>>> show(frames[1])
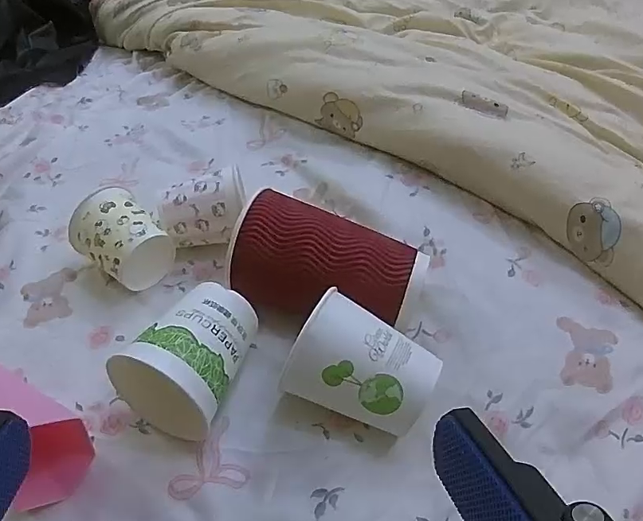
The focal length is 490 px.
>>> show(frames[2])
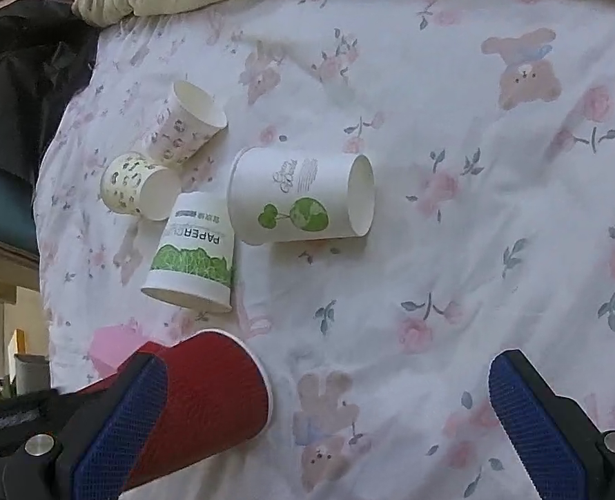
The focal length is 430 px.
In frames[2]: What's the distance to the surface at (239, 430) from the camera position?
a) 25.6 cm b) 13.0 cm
a) 25.6 cm
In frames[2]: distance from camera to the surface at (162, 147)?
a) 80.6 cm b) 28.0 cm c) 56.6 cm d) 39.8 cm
d) 39.8 cm
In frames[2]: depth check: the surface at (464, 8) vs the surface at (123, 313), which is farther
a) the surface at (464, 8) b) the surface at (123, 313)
b) the surface at (123, 313)
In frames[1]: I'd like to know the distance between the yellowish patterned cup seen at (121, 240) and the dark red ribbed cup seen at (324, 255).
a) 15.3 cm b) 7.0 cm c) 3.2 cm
a) 15.3 cm
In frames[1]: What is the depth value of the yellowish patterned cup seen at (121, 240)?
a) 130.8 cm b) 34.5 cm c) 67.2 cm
b) 34.5 cm
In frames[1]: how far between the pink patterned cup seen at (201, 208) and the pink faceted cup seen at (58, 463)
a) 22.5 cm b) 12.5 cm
a) 22.5 cm
